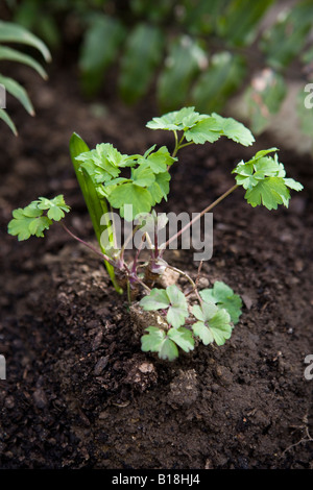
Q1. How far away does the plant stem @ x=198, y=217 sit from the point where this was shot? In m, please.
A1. Around 0.46 metres.

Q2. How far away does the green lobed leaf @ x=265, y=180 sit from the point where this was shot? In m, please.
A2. Around 0.43 metres.

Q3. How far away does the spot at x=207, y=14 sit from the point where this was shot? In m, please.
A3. Around 0.69 metres.

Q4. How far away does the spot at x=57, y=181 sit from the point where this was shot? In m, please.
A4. Around 0.66 metres.

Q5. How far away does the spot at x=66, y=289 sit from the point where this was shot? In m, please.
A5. Around 0.52 metres.

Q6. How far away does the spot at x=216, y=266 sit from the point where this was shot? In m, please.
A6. Around 0.53 metres.

